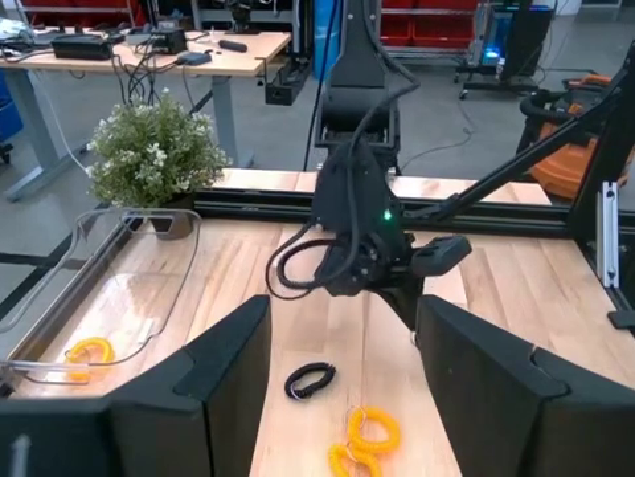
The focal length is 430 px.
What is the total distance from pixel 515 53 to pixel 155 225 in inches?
147.16

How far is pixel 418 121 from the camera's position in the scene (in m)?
3.267

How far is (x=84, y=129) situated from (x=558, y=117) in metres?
3.067

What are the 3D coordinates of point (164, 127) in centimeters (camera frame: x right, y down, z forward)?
(-21.4, -15.4, 59.4)

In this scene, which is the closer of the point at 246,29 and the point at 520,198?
the point at 520,198

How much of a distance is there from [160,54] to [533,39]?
3017 mm

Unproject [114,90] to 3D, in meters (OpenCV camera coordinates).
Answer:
(-1.800, -1.305, 3.739)

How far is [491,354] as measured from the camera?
73 millimetres

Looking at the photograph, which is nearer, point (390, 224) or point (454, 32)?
point (390, 224)

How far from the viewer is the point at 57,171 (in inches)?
104.99

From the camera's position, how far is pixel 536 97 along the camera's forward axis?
235.0 cm

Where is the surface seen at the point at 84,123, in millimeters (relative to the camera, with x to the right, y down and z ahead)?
(-1760, -862, 3172)

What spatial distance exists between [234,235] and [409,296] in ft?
1.145

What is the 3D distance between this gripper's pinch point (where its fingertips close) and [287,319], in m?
0.458

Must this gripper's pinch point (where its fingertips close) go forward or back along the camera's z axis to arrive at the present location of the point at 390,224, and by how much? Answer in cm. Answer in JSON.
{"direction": "forward", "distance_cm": 30.2}

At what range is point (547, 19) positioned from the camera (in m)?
3.394

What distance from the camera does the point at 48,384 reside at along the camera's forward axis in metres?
0.474

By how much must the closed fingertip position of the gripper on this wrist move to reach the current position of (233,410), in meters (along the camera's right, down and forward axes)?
(-0.022, 0.008, -0.039)

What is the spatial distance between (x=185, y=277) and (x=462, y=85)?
393.6cm

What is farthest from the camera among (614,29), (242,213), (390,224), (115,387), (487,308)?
(614,29)

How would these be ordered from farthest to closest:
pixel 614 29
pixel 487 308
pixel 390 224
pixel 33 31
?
pixel 614 29, pixel 33 31, pixel 487 308, pixel 390 224

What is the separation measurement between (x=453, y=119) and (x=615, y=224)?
286.6 cm

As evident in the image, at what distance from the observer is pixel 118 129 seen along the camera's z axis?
57.3 centimetres

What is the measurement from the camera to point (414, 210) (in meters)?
0.728

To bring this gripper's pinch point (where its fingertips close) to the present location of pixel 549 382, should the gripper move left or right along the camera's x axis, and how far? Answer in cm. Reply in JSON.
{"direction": "right", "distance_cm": 2.7}

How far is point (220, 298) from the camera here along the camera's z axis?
589 mm

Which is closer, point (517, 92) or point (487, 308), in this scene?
point (487, 308)
